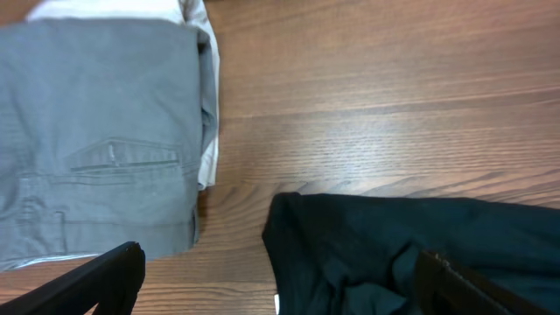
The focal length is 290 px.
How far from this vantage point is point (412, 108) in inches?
14.23

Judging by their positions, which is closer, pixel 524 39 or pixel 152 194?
pixel 152 194

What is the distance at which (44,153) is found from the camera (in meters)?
0.30

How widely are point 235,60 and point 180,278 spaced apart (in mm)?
296

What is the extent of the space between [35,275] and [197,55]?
37.4 cm

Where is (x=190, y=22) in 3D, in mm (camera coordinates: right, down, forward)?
(-112, -167, 347)

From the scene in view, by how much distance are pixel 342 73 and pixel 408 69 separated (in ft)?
0.28

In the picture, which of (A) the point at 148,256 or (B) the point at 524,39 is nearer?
(A) the point at 148,256

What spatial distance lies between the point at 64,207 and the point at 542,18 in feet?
2.02

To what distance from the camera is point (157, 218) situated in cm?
29.5

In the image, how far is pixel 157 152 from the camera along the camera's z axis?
0.921ft

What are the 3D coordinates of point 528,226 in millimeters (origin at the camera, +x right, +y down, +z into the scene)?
(298, 82, 339)

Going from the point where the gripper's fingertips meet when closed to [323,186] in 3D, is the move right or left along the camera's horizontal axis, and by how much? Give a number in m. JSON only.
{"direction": "right", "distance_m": 0.055}

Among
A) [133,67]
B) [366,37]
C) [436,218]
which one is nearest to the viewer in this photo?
[133,67]

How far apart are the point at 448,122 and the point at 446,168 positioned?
59 mm

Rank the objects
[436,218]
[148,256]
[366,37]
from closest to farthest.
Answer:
1. [148,256]
2. [436,218]
3. [366,37]

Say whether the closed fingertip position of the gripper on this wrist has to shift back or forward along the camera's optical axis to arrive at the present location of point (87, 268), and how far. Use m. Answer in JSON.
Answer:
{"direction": "back", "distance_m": 0.024}

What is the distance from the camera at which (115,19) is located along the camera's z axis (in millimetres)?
280

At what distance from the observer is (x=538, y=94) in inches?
13.87

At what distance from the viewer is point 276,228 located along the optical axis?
0.36 metres

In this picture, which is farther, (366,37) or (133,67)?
(366,37)

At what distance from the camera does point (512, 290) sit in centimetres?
33.2

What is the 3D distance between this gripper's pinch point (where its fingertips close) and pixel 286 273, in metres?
0.28

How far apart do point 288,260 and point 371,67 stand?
0.879 ft

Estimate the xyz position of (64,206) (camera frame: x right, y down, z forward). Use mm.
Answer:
(-237, 53, 307)

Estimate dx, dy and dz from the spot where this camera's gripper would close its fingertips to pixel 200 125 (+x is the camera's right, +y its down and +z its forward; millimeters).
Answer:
(-84, -68, 205)

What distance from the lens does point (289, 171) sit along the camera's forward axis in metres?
0.37
